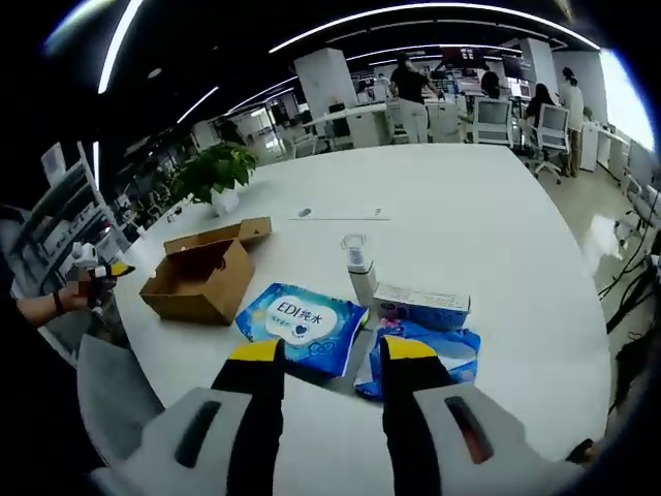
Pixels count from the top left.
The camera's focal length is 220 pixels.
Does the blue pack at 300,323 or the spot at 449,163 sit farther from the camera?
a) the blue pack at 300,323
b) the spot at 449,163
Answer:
b
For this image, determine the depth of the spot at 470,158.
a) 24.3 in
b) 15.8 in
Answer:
a
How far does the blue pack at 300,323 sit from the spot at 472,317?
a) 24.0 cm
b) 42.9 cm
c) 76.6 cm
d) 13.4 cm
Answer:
a
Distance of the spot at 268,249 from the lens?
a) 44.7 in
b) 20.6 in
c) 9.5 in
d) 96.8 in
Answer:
b
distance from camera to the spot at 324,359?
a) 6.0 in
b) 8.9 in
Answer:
b
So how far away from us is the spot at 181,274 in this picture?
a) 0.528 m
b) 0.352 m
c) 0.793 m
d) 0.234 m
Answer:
a
